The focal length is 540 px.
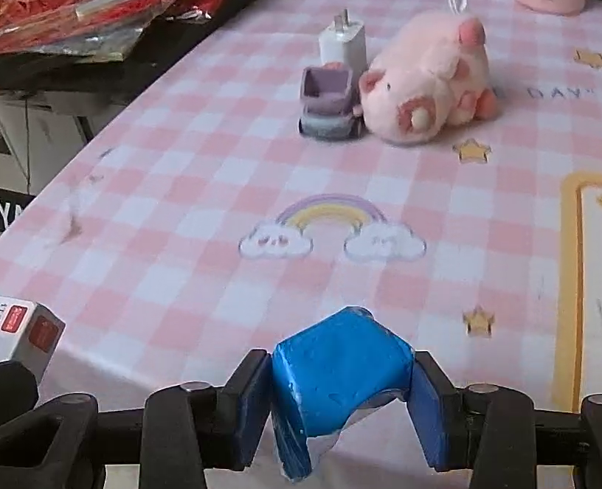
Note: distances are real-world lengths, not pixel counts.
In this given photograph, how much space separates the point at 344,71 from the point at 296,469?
30.9 cm

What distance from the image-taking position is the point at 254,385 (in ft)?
0.378

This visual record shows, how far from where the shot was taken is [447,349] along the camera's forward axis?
10.35 inches

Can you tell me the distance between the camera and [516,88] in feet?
1.391

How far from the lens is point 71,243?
13.96 inches

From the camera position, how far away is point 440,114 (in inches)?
14.24

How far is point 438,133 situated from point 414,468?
0.249 metres

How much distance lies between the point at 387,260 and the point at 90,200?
22.2cm

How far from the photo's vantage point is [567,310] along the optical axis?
0.874 feet

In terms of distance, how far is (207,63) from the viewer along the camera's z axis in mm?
517

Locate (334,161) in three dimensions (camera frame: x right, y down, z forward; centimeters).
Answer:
(2.3, -5.7, 37.9)

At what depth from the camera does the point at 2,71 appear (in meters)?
0.566

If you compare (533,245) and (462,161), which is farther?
(462,161)

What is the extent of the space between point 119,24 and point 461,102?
1.090 ft

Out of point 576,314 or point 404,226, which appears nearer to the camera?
point 576,314

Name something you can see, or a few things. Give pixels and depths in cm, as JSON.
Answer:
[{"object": "white charger plug", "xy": [343, 39], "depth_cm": 40.7}, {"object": "small purple toy truck", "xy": [330, 105], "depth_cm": 37.2}, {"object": "pink plush pig", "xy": [426, 80], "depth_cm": 34.9}]

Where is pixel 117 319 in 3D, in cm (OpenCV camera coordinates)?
(-10.5, 4.3, 30.3)

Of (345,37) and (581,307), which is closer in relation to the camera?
(581,307)
